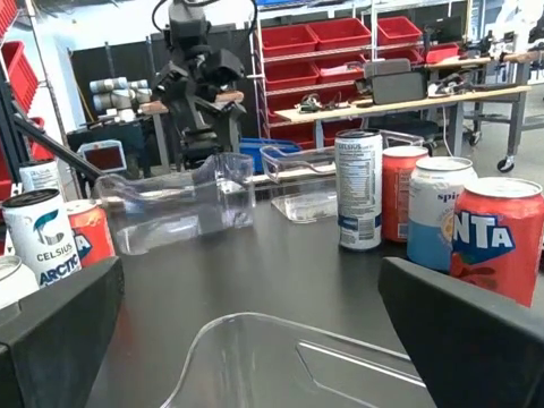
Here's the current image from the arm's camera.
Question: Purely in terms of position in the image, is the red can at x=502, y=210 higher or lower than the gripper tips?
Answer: higher

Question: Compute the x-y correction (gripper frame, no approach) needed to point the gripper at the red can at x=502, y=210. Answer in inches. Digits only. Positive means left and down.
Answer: [-8.7, 2.0]

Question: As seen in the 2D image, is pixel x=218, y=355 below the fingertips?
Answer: yes

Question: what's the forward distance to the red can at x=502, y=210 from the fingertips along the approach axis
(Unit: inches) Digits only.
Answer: 7.2

